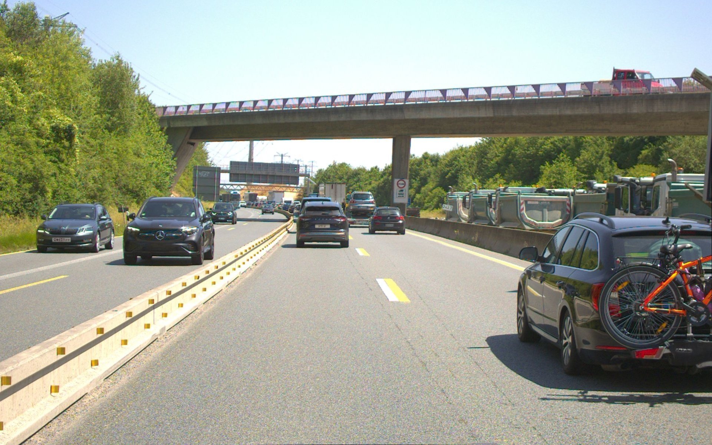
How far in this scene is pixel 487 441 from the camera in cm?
826

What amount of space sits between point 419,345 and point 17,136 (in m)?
37.9

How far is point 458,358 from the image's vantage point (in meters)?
12.6

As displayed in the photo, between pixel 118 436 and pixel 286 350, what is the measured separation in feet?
15.8

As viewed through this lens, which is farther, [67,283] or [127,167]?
[127,167]

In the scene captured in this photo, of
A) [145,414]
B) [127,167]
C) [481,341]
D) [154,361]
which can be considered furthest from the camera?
[127,167]

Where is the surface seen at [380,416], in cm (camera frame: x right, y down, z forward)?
(20, 142, 918)

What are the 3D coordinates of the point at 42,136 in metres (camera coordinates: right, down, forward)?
(-13.21, -3.44, 54.02)

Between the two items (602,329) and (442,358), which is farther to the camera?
(442,358)

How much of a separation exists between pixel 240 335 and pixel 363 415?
5546mm

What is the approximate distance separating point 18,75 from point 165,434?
5061 cm

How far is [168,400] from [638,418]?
11.6 ft

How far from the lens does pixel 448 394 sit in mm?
10193

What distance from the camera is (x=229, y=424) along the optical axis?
343 inches

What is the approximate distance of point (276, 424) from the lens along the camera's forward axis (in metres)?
8.77

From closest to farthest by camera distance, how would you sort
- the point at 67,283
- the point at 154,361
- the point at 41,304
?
the point at 154,361 → the point at 41,304 → the point at 67,283

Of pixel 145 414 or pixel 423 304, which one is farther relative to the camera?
pixel 423 304

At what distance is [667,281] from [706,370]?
719mm

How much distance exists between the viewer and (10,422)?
7.59 metres

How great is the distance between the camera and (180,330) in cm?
1482

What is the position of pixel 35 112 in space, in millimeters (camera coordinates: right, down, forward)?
(-14676, -4812, 58658)

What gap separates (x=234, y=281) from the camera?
884 inches

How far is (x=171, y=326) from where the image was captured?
14.3 m
